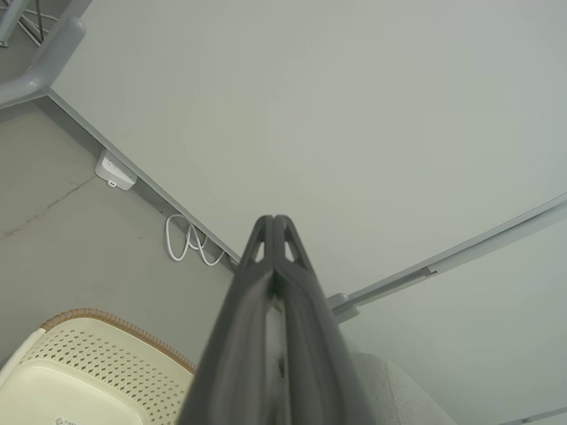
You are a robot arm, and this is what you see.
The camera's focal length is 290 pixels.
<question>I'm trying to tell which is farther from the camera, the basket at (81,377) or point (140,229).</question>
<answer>point (140,229)</answer>
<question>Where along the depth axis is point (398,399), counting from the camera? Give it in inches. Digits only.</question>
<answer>22.7</answer>
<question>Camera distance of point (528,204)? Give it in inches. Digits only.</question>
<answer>28.0</answer>
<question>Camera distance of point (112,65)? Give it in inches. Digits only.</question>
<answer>22.6</answer>
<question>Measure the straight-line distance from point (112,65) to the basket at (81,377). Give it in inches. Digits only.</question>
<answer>23.0</answer>
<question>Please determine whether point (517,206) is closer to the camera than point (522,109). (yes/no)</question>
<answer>No.</answer>
